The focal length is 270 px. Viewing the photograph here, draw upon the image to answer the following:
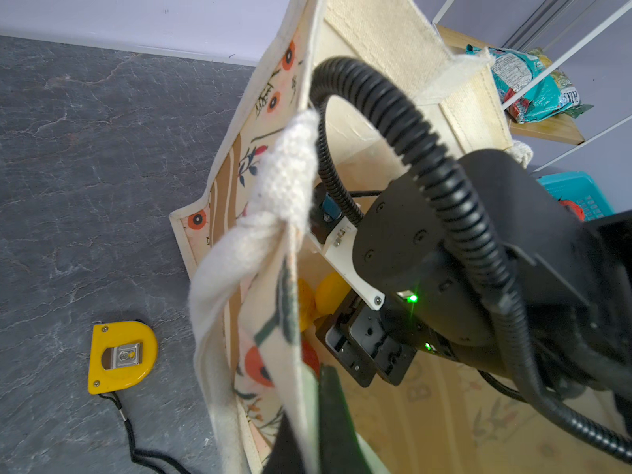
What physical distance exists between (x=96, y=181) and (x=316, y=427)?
384 mm

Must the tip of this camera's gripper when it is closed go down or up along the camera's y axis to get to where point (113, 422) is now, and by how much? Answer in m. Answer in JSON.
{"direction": "down", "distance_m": 0.113}

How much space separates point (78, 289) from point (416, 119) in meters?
0.352

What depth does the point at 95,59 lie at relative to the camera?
375 millimetres

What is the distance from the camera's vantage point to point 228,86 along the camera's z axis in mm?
447

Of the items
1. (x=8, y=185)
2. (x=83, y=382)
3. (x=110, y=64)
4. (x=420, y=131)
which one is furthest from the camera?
(x=110, y=64)

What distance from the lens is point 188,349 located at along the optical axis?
0.950 feet

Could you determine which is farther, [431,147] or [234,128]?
[234,128]

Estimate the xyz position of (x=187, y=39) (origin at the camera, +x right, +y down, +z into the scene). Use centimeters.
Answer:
(-21.7, -31.1, 43.8)

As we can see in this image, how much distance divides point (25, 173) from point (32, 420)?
0.787ft

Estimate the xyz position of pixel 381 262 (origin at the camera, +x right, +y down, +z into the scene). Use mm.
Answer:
(27, 10, 111)

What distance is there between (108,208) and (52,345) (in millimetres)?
143

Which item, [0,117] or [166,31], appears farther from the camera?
[166,31]

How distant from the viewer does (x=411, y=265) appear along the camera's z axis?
96 mm

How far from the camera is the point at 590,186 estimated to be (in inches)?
23.49

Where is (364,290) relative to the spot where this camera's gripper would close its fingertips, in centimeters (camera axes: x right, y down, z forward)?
(3.4, -1.8, 7.8)

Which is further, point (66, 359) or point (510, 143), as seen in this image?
point (66, 359)

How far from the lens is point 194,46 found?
44.7 cm

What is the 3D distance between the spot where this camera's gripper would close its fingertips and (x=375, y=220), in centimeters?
7.4

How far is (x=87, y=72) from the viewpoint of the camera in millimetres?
362

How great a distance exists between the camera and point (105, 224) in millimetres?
303

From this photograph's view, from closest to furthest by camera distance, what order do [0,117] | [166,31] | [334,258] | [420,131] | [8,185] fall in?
[420,131]
[334,258]
[8,185]
[0,117]
[166,31]

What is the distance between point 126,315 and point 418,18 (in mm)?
348

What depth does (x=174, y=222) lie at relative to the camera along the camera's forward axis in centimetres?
32.7

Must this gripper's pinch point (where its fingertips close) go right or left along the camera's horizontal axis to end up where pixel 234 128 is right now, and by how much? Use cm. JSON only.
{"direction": "left", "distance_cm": 4.1}

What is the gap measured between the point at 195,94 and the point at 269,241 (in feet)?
1.450

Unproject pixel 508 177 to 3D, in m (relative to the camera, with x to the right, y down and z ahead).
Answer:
(0.062, -0.018, 0.088)
